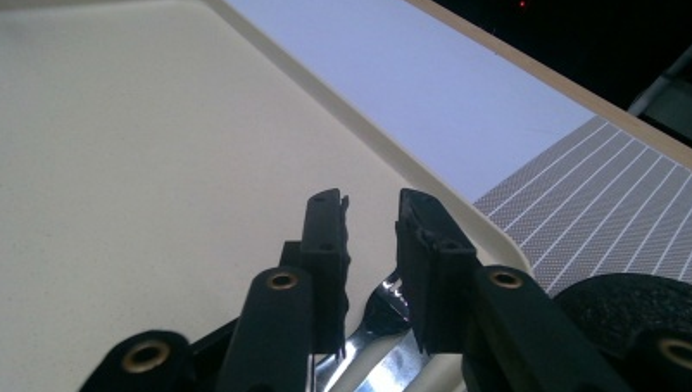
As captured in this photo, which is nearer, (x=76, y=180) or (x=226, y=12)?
(x=76, y=180)

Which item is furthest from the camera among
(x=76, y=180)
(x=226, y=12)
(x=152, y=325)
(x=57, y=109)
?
(x=226, y=12)

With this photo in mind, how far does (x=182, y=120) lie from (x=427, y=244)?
20.2 cm

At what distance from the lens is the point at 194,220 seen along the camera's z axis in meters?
0.186

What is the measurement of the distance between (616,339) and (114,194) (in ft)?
0.812

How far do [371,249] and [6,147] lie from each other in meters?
0.198

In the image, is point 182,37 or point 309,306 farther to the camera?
point 182,37

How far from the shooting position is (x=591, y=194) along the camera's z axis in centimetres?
27.3

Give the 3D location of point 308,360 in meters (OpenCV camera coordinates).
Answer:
(-0.005, 0.023, 0.053)

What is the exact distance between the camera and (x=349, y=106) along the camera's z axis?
25.8cm

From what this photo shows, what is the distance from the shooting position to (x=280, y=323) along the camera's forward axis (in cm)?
5.9

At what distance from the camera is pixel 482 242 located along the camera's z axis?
0.691ft

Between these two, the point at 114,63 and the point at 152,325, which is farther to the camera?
the point at 114,63

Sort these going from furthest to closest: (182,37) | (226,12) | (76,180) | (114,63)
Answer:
1. (226,12)
2. (182,37)
3. (114,63)
4. (76,180)

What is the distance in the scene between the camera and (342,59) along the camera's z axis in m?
0.330

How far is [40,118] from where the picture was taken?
8.22 inches

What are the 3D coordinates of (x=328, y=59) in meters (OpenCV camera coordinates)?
(-0.015, -0.118, 0.325)

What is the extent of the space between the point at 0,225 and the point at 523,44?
71.07 inches

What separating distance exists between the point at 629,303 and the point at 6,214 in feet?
0.973

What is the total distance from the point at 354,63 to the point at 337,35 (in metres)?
0.051

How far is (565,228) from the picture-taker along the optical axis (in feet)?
0.796

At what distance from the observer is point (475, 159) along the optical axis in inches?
10.71

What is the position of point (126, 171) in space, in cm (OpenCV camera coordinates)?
(-11.7, -1.3, 19.7)
